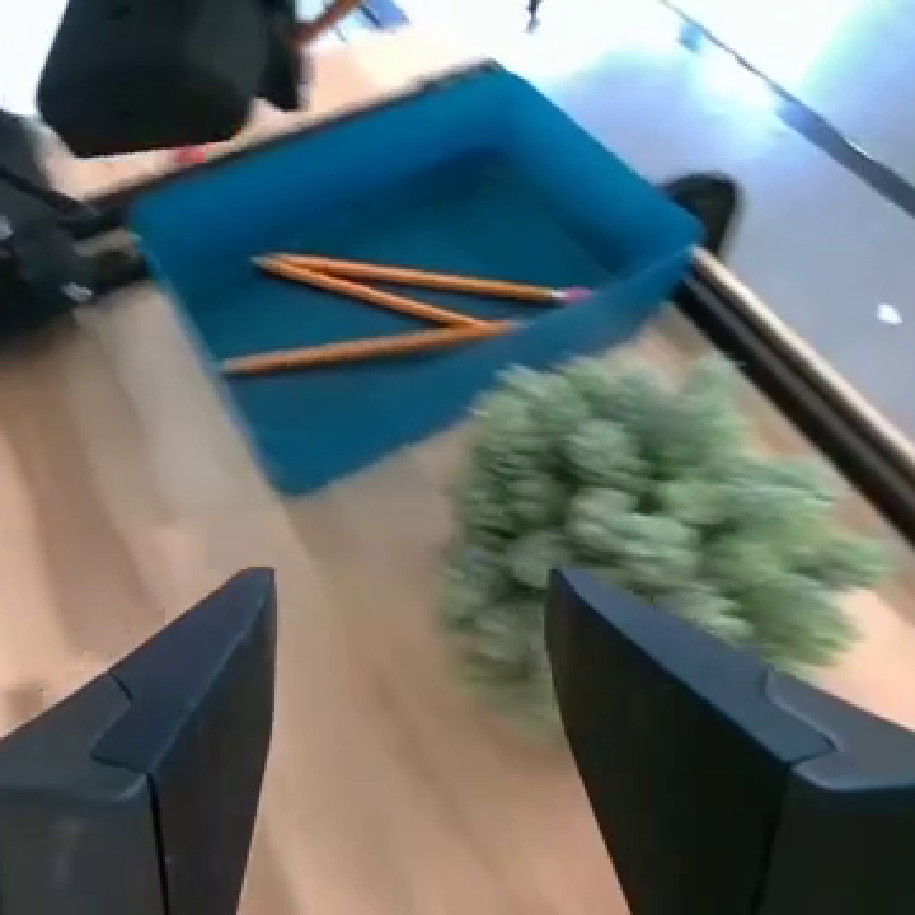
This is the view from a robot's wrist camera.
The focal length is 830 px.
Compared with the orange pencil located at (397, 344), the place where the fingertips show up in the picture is lower.
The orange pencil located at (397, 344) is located 36.5 cm from the end effector's fingertips.
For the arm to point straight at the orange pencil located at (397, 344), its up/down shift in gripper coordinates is 4.6 cm down.
